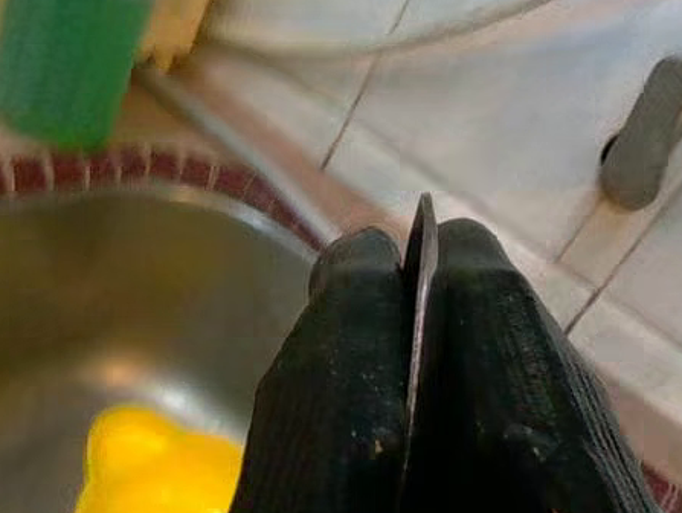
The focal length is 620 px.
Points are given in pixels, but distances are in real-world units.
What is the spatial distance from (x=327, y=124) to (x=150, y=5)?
0.540 feet

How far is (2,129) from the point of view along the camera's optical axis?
11.08 inches

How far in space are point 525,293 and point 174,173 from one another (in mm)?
292

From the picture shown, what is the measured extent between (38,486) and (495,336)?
0.33 m

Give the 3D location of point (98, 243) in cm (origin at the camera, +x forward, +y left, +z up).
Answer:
(31.6, 12.5, 0.7)

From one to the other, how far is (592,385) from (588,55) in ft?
1.04

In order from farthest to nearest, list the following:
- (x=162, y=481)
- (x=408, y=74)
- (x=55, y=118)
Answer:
1. (x=408, y=74)
2. (x=162, y=481)
3. (x=55, y=118)

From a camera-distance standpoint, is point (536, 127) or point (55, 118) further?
point (536, 127)

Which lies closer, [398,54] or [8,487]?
[8,487]

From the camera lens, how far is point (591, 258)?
35.8 cm

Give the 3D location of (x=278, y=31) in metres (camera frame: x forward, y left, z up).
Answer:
(0.414, 0.044, 0.157)

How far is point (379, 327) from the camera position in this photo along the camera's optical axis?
6.4 centimetres

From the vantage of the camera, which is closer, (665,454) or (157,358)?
(665,454)

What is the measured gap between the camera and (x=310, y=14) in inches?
15.77

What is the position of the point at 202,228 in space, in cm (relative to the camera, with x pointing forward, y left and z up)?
(33.9, 7.7, 1.6)

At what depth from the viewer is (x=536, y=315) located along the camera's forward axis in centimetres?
6.6

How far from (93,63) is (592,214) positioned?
0.28 meters

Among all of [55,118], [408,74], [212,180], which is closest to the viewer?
[55,118]

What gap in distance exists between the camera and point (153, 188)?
322 millimetres

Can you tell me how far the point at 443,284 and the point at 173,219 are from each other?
285 millimetres

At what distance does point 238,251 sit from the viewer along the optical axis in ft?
1.13

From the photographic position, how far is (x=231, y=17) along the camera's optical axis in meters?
0.43

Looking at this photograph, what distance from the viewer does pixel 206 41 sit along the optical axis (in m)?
0.44
